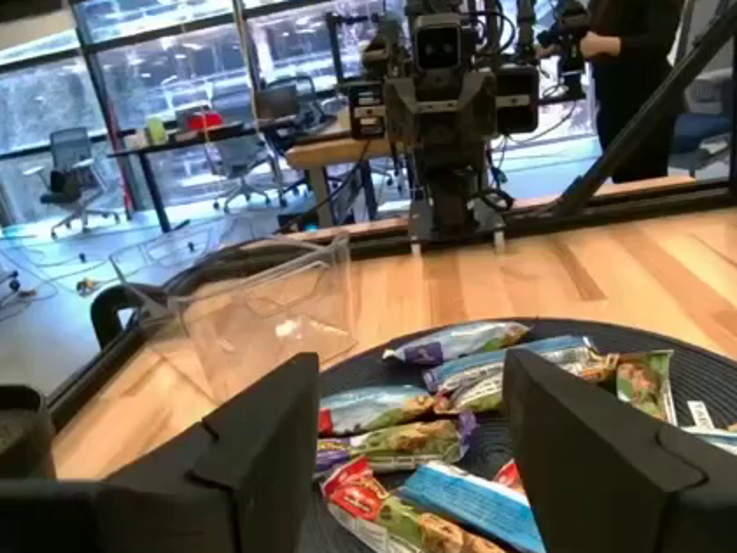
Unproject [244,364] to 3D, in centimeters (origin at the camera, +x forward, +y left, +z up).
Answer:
(48.1, 10.6, -7.5)

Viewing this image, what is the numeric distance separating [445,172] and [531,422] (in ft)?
2.18

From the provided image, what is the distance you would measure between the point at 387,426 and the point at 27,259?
16.027 ft

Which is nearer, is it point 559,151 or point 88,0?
point 559,151

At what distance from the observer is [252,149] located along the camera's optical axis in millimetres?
4320

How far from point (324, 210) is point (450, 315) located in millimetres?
1635

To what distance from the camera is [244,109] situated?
4440 mm

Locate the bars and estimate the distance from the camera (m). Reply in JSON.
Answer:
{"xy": [447, 469], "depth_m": 0.318}

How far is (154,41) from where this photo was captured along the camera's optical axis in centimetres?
445.7

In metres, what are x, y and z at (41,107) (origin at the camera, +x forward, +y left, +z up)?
(4.751, 2.777, 1.434)

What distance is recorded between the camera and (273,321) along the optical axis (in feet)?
1.58

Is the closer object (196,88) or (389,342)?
(389,342)

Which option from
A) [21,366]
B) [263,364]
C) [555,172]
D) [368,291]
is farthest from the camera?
[555,172]

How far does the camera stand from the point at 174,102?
4.56 m

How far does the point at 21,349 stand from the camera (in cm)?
298.5

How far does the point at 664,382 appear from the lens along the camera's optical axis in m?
0.37

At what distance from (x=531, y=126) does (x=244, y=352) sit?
1.167 ft

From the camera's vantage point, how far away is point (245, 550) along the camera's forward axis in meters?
0.06
